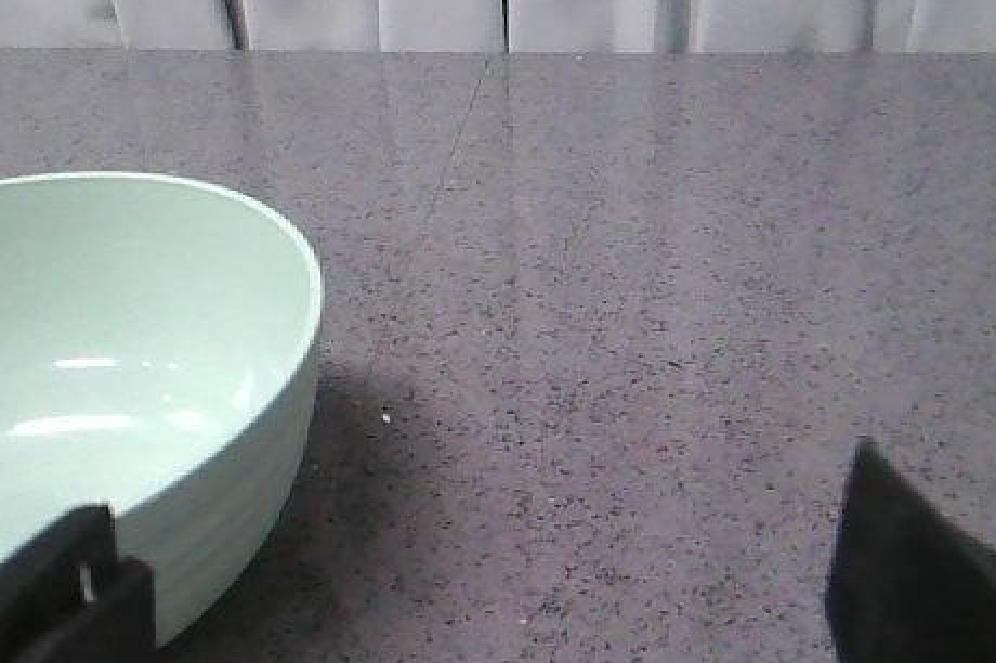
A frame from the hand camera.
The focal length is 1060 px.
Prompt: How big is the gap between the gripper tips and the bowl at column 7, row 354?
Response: ~31.9cm

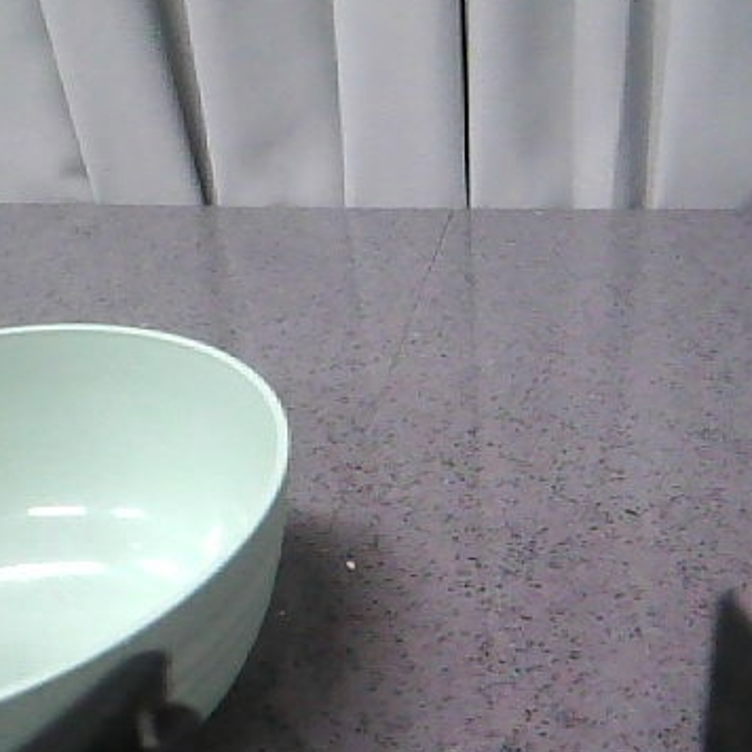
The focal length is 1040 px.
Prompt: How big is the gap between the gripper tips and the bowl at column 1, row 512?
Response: ~31.9cm

